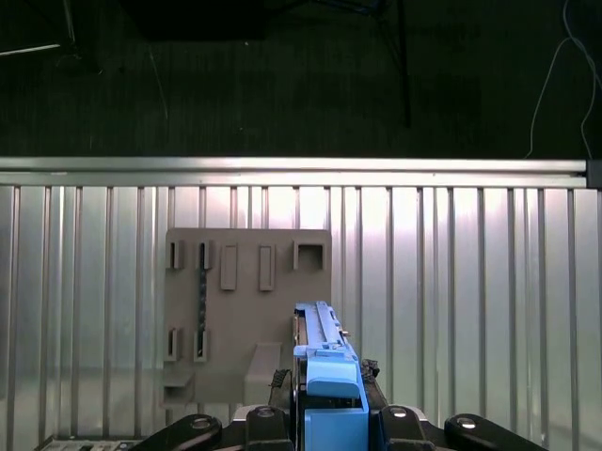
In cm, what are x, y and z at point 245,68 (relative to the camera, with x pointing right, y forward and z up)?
(-19.8, 130.3, 56.9)

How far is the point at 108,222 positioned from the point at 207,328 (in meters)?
0.18

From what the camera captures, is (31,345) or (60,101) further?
(60,101)

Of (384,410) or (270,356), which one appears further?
(270,356)

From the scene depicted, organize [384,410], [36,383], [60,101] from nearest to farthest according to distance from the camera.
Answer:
[384,410], [36,383], [60,101]

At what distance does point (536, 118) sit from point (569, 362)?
44.40 inches

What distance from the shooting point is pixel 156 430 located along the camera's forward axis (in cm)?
46.1

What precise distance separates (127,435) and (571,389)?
1.854 feet

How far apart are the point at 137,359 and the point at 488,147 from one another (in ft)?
4.22

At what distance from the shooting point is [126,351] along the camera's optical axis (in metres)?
0.46

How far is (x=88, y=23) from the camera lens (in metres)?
1.31

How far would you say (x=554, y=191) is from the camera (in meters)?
0.48

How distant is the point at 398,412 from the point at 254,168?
39.7 centimetres

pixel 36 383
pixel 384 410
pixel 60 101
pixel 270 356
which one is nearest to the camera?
pixel 384 410

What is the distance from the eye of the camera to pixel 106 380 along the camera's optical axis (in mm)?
463

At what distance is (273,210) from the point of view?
474 mm

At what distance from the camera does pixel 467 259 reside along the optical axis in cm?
47.5

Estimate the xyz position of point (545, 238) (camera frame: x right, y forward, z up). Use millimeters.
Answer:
(316, 478, -11)

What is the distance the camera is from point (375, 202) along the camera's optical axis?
18.79 inches

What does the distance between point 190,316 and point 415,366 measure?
0.29 m

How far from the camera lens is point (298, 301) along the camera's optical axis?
461mm

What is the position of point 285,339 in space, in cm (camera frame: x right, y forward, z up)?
(-2.0, 45.9, -13.6)

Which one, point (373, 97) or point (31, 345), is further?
point (373, 97)
